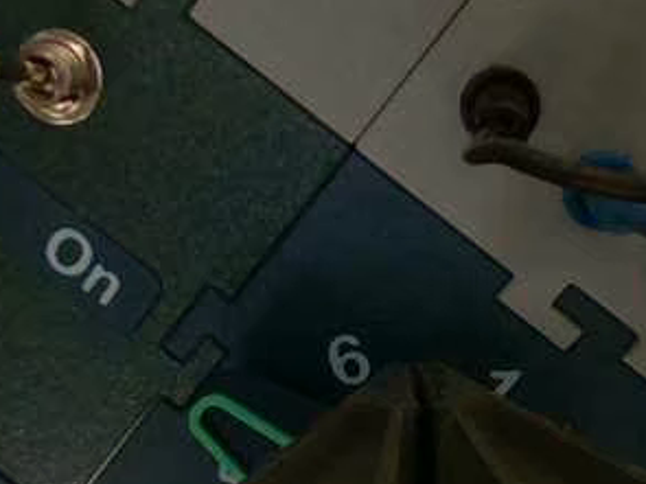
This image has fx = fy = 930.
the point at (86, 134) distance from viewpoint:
169 millimetres
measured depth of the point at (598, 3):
149 millimetres
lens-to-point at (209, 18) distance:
160 millimetres
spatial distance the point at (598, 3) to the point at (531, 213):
37 millimetres
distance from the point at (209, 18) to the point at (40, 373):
76 millimetres
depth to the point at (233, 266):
171 millimetres
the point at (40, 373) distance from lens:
183 millimetres
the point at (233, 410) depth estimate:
165 millimetres
